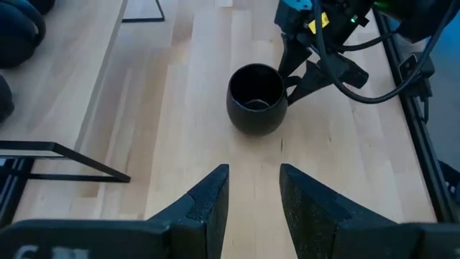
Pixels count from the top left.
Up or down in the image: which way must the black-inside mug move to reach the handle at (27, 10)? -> up
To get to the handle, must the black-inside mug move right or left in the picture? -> left
